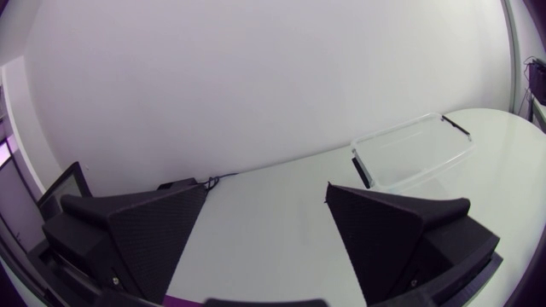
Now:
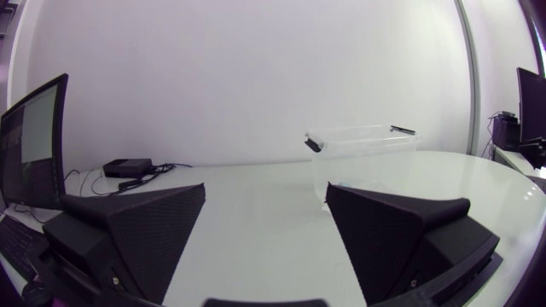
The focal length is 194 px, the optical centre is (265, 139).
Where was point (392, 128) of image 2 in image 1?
[443, 119]
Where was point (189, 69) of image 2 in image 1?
[199, 81]
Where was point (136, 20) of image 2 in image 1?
[119, 48]
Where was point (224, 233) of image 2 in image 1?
[288, 266]
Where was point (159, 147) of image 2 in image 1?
[199, 164]
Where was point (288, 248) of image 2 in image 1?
[345, 278]
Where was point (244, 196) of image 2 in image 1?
[298, 214]
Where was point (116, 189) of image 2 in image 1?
hidden
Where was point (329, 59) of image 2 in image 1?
[356, 25]
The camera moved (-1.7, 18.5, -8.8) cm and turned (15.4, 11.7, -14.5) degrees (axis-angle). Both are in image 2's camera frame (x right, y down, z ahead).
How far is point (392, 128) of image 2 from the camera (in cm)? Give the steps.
In image 1: (443, 119)
Lens distortion: too large to triangulate
Depth ~ 49.4 cm
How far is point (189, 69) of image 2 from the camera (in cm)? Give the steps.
In image 1: (199, 81)
Lens distortion: too large to triangulate
Depth ~ 72.7 cm
